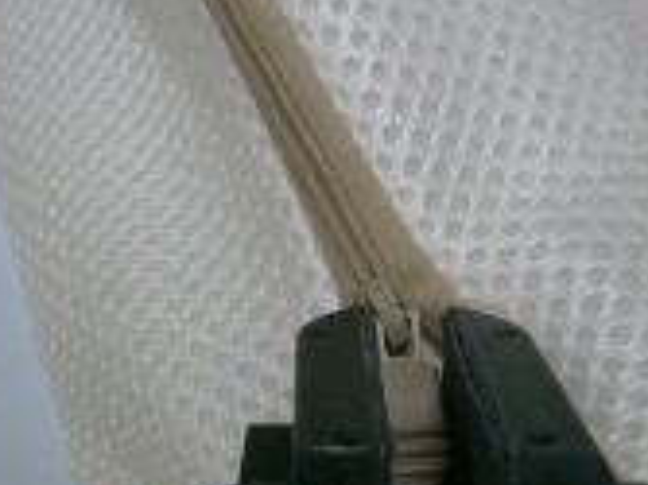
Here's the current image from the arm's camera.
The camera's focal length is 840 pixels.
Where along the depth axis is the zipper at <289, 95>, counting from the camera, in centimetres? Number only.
10.9
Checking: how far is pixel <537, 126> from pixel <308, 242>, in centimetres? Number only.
3.5
